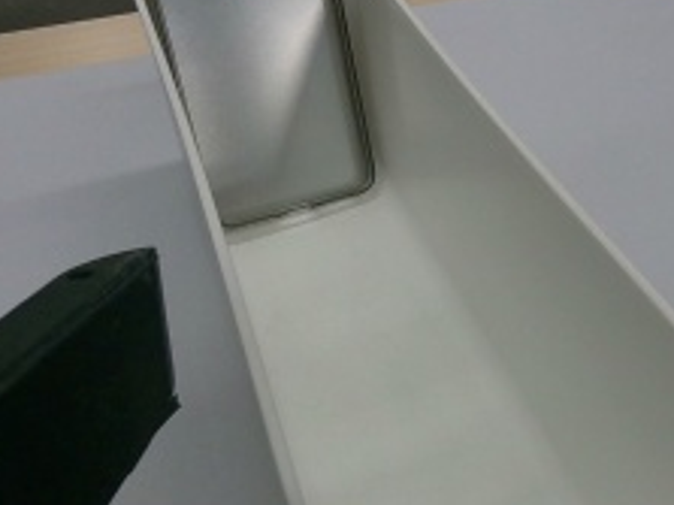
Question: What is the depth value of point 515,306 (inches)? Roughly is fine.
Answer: Depth: 9 inches.

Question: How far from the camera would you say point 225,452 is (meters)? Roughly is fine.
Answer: I'd estimate 0.24 meters.

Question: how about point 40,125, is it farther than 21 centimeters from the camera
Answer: Yes

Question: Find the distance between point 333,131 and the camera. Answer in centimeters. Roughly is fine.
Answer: I'd say 30 centimeters.

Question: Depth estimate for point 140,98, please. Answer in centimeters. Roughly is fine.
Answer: That's 38 centimeters.

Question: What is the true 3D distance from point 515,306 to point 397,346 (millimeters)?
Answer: I'd say 56 millimeters.

